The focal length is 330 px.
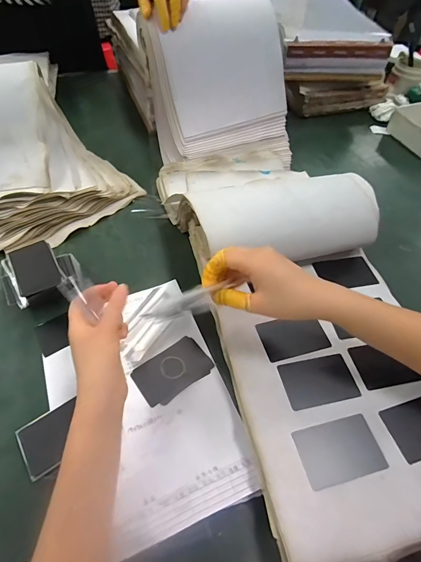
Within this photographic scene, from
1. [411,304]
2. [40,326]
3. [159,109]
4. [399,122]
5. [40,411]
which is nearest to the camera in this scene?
[40,411]

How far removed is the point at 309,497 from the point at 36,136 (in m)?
0.690

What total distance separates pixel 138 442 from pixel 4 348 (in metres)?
0.220

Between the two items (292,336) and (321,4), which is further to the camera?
(321,4)

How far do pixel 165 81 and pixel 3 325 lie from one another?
530mm

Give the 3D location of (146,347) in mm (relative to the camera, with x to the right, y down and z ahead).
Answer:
(-86, 87, 444)

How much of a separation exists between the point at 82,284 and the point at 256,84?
20.96 inches

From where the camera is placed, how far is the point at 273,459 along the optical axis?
0.362 metres

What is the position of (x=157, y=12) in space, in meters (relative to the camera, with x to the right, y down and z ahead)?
(-0.097, -0.488, 0.581)

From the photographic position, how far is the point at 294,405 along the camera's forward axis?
0.389 m

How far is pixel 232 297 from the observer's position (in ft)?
1.196

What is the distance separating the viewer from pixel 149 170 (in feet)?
2.277

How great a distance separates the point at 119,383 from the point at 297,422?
197 mm

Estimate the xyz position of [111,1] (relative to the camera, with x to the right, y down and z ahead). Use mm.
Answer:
(-558, -1559, 1775)

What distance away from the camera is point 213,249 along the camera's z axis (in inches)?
16.41

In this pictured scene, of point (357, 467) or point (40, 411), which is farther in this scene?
point (40, 411)

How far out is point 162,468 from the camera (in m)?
0.377

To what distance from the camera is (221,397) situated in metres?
0.426

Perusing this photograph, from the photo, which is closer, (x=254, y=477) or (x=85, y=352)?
(x=85, y=352)

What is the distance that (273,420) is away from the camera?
0.381 m

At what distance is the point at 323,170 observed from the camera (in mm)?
727

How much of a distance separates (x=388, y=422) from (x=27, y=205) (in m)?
0.612

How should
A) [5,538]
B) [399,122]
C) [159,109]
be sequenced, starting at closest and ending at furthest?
[5,538] → [159,109] → [399,122]
